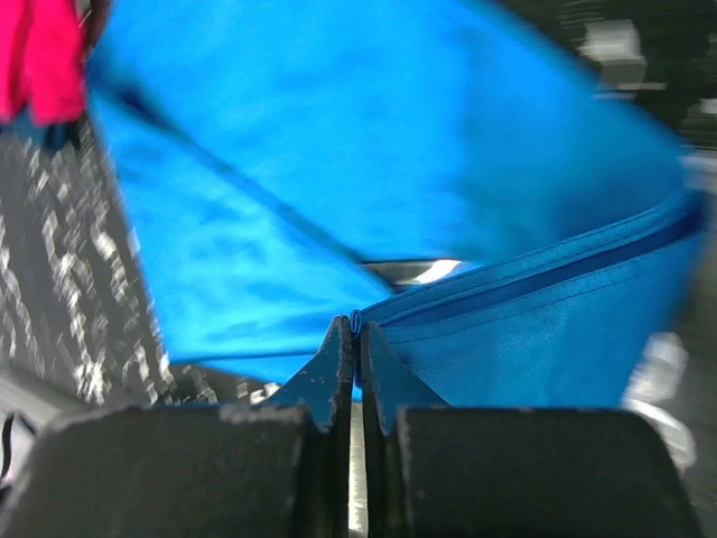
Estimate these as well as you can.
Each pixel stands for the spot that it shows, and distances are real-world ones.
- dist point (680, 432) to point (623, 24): 0.158 meters.
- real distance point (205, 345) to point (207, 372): 0.032 meters.
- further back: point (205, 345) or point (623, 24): Point (205, 345).
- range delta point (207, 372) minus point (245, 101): 0.086 meters.
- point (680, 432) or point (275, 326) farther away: Point (275, 326).
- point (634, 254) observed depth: 0.159 meters.
